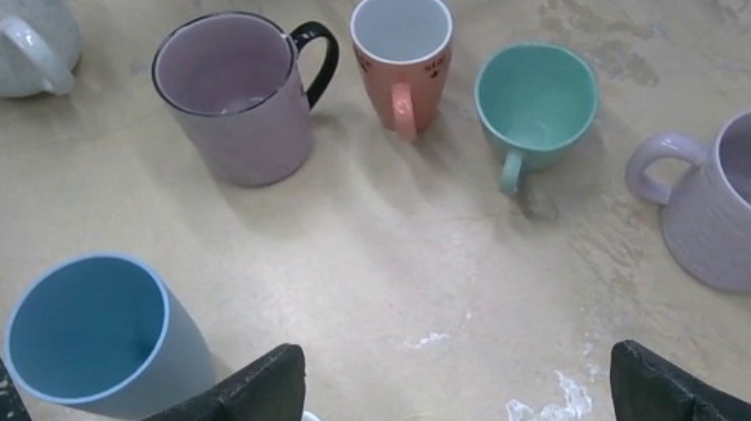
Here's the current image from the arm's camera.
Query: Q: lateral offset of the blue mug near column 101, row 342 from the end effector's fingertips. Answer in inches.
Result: It comes to 8.1 in to the left.
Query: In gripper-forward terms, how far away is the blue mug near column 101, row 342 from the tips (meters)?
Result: 0.111 m or so.
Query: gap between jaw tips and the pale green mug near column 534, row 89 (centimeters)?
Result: It's 35.2 cm.
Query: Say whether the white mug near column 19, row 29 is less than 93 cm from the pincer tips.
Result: yes
